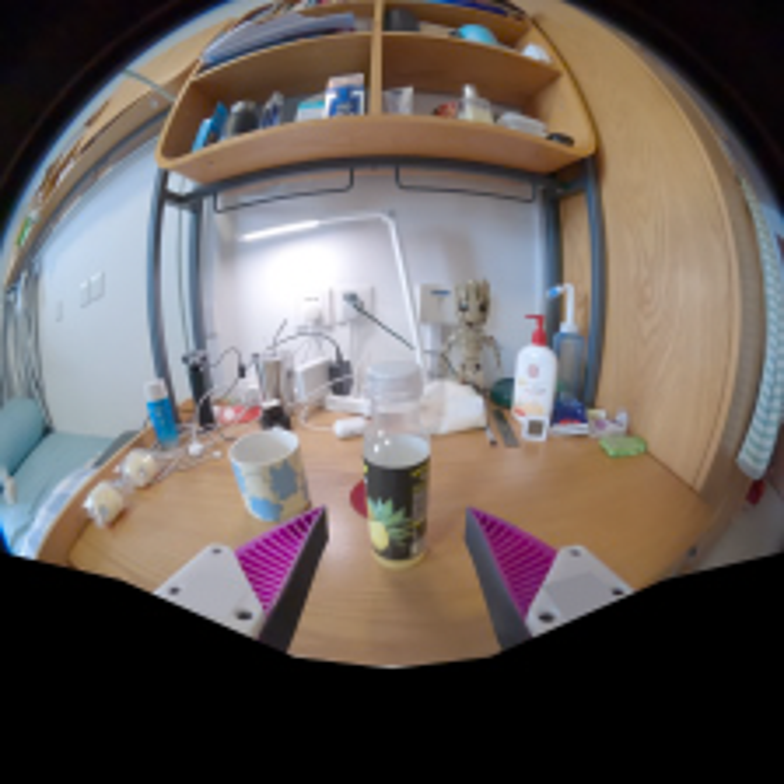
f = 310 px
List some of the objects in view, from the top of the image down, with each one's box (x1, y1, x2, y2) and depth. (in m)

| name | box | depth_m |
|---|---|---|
| groot figurine | [444, 280, 500, 392] | 0.516 |
| clear blue pump bottle | [546, 284, 584, 402] | 0.521 |
| white pump bottle | [511, 315, 556, 420] | 0.474 |
| white power adapter | [294, 357, 329, 402] | 0.568 |
| clear plastic bottle | [364, 360, 430, 567] | 0.208 |
| blue spray can | [144, 378, 178, 448] | 0.407 |
| white tissue | [420, 382, 486, 434] | 0.508 |
| blue floral mug | [231, 427, 312, 525] | 0.278 |
| green plastic packet | [598, 434, 648, 458] | 0.387 |
| red round coaster | [350, 480, 368, 518] | 0.341 |

